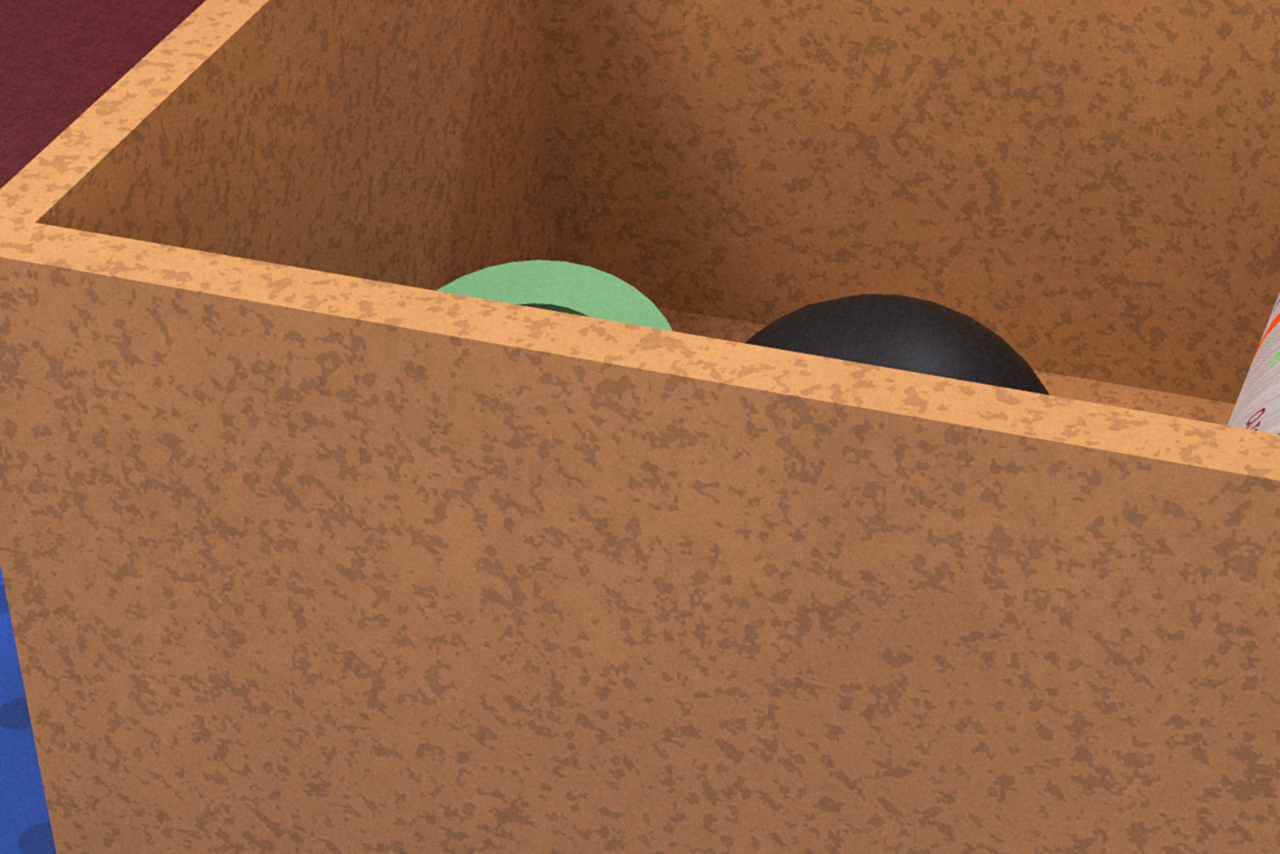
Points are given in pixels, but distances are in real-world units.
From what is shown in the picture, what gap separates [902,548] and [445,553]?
0.220ft

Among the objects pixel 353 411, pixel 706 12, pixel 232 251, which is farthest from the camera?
pixel 706 12

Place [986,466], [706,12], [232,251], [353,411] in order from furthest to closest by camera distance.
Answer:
[706,12]
[232,251]
[353,411]
[986,466]

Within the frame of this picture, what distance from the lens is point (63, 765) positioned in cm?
46.4

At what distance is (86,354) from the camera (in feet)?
1.361

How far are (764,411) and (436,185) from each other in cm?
18.6

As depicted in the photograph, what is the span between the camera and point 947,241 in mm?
582

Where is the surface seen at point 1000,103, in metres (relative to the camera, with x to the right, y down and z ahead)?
(0.068, -0.061, 0.561)

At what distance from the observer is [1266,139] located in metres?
0.546

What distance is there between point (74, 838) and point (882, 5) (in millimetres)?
215

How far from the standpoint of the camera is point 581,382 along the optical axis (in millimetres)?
386

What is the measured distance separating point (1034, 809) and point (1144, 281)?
195mm

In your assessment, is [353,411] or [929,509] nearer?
[929,509]

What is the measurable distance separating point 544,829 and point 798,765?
4.5cm

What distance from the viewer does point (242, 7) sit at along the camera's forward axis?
1.551ft

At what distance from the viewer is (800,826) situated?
16.35 inches

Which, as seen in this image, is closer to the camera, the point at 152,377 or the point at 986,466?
the point at 986,466

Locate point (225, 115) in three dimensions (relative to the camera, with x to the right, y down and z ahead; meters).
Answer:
(-0.065, -0.049, 0.467)

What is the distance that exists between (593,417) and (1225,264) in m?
0.211

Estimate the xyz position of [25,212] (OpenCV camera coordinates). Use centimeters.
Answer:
(-8.7, -3.0, 42.1)

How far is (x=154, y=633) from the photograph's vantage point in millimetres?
441

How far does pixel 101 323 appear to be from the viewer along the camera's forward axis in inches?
16.17

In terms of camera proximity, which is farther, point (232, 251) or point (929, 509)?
point (232, 251)
